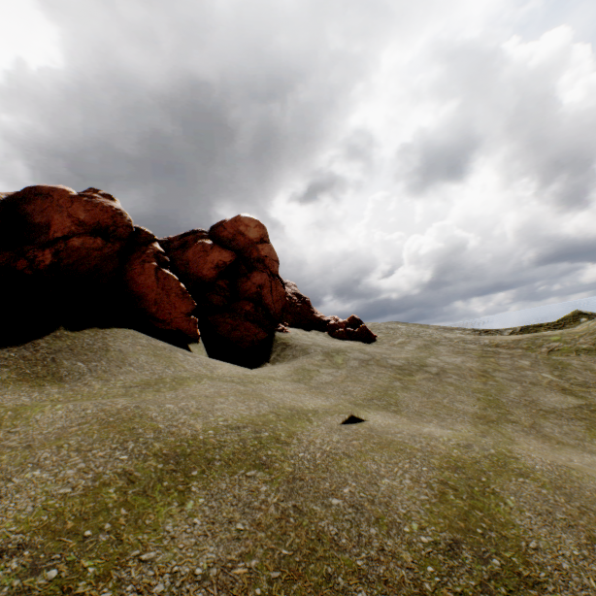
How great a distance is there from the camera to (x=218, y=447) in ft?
15.2

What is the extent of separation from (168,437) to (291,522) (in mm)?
2227

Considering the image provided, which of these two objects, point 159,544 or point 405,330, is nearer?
point 159,544

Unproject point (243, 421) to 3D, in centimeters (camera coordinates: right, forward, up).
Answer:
(-98, 556, -222)

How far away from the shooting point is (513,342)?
34.2 meters

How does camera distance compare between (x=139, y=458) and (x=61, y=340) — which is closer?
(x=139, y=458)

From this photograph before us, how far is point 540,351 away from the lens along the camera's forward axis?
3075cm

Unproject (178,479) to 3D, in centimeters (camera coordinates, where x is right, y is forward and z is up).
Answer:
(-152, 394, -229)

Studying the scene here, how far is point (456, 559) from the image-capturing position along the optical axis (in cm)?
346

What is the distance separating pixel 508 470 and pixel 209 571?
516 cm

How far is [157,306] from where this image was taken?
11.4 metres

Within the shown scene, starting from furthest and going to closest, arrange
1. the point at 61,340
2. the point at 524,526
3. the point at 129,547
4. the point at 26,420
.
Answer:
the point at 61,340, the point at 26,420, the point at 524,526, the point at 129,547

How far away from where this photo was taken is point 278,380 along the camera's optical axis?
1041 cm

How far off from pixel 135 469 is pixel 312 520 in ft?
7.49

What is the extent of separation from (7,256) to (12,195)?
3.70m

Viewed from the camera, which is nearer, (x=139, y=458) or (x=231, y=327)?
(x=139, y=458)

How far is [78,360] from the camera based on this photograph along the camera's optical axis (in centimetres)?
729

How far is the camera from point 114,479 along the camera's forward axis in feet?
12.2

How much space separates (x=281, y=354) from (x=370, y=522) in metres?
12.1

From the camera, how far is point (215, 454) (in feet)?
14.7

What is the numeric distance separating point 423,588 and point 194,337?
1063cm

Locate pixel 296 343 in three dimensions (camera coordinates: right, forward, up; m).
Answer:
(-0.08, 16.64, -2.45)

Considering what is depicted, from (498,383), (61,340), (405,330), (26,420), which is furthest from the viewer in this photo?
(405,330)
